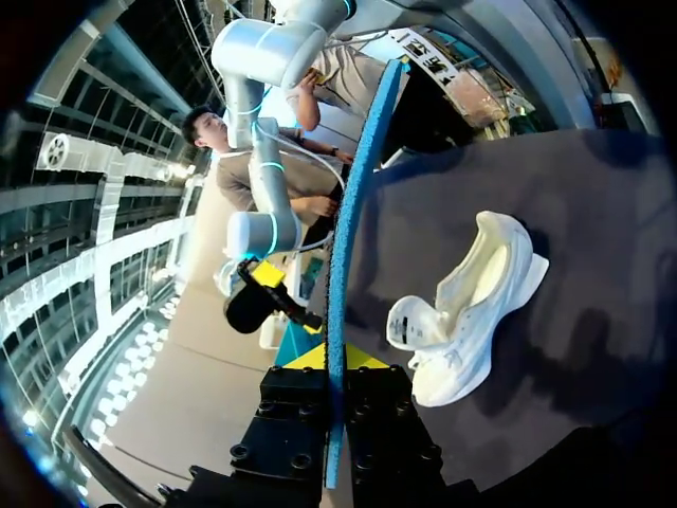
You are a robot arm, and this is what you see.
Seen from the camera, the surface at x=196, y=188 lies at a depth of 222.8 inches.
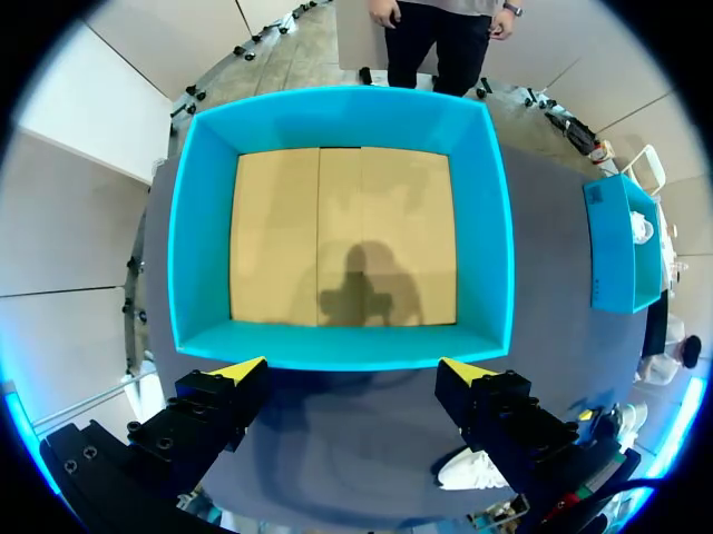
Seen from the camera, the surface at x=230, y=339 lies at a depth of 9.7 inches.
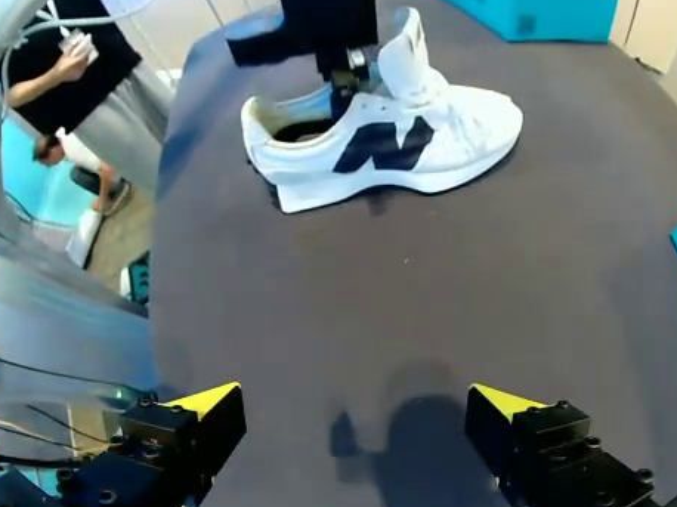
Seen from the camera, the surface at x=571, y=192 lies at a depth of 10.5 inches.
